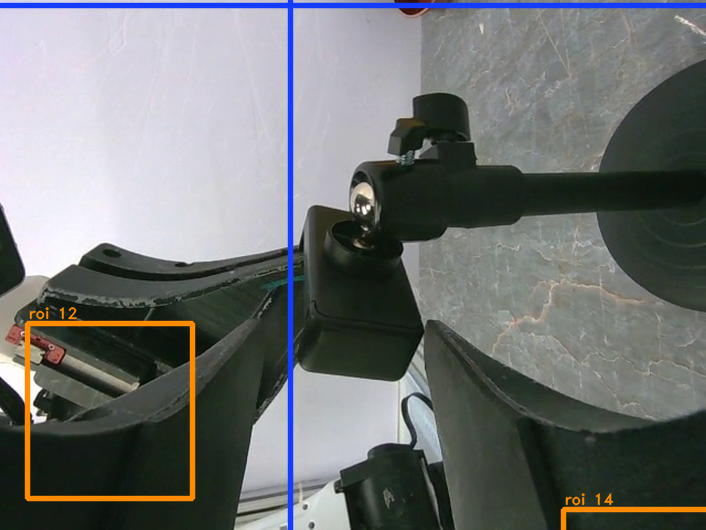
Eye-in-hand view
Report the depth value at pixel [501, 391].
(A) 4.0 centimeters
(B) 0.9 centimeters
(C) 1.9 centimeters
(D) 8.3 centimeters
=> D
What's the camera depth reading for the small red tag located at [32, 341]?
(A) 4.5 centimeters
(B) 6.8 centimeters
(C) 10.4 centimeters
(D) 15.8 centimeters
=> D
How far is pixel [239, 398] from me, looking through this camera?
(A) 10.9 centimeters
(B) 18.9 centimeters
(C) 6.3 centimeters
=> A
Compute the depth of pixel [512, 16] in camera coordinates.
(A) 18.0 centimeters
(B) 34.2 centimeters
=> B
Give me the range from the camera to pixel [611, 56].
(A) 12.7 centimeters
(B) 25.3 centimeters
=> B
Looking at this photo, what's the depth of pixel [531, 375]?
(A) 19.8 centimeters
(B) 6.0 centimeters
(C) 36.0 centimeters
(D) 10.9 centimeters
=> C
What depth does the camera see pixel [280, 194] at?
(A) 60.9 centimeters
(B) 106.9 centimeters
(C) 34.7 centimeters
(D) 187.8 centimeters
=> A
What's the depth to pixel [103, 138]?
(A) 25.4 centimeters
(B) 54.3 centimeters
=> B
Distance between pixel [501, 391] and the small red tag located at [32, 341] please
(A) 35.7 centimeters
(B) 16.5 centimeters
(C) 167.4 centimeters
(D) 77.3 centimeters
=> B
